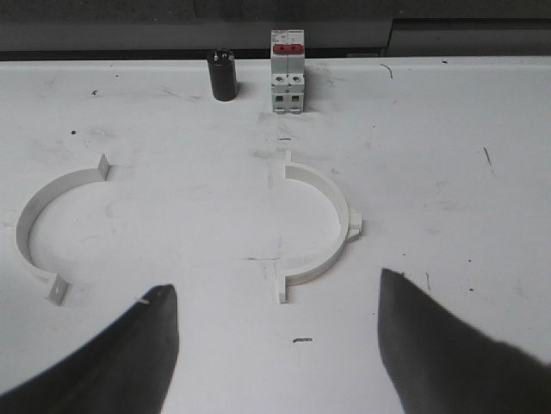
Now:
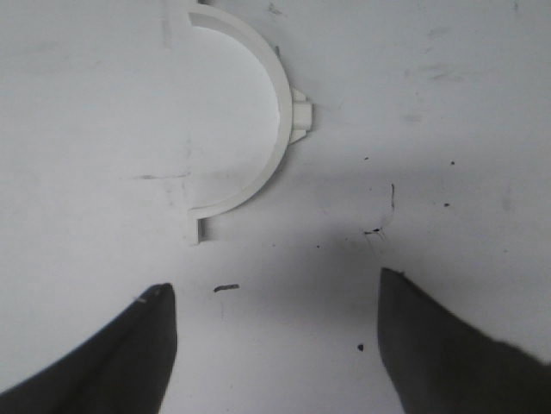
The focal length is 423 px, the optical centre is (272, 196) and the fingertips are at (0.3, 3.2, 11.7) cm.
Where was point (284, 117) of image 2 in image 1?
[343, 226]
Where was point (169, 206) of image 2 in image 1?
[263, 278]
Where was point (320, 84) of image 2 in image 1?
[367, 209]
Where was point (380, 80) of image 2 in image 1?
[407, 208]
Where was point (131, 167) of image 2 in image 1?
[241, 252]
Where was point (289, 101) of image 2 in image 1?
[347, 212]
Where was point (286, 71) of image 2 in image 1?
[345, 197]
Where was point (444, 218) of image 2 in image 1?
[472, 299]
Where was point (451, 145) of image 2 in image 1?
[465, 249]
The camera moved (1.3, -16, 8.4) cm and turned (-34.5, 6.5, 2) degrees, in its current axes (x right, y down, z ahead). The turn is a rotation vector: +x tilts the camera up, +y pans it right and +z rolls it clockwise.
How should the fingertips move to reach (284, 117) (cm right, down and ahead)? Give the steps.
Match in image 1: (343, 226)
Lens distortion: small
Without the rotation = (343, 226) rotated by (34.5, -6.5, -2) degrees = (296, -53)
Parallax in y = -53 - 117 = -170 px
Pixels from centre = -53 - 196 = -249 px
Depth = (focal length * move down - pixels from centre * move ahead) / parallax = (423 * (-16) - (-249) * 8.4) / (-170) = (-6768 - (-2091.6)) / (-170) = -4676.4 / (-170) = 27.5 cm
Right of the camera = (x - centre x) * depth / focal length = (284 - 272) * 27.5 / 423 = 0.8 cm
Down from the camera = (y - centre y) * depth / focal length = (117 - 196) * 27.5 / 423 = -5.1 cm
From the fingertips = (right, down, depth) - fingertips = (0.8, -5.1, 27.5) - (0.3, 3.2, 11.7) = (0.5, -8.3, 15.8) cm
Would the fingertips close on that exact spot? no
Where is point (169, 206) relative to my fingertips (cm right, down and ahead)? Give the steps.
Match in image 1: (263, 278)
Lens distortion: small
Without the rotation = (263, 278) rotated by (34.5, -6.5, -2) degrees = (209, 12)
Parallax in y = 12 - 206 = -194 px
Pixels from centre = 12 - 196 = -184 px
Depth = (focal length * move down - pixels from centre * move ahead) / parallax = (423 * (-16) - (-184) * 8.4) / (-194) = (-6768 - (-1545.6)) / (-194) = -5222.4 / (-194) = 26.9 cm
Right of the camera = (x - centre x) * depth / focal length = (169 - 272) * 26.9 / 423 = -6.6 cm
Down from the camera = (y - centre y) * depth / focal length = (206 - 196) * 26.9 / 423 = 0.6 cm
From the fingertips = (right, down, depth) - fingertips = (-6.6, 0.6, 26.9) - (0.3, 3.2, 11.7) = (-6.9, -2.6, 15.2) cm
Would the fingertips close on that exact spot? no
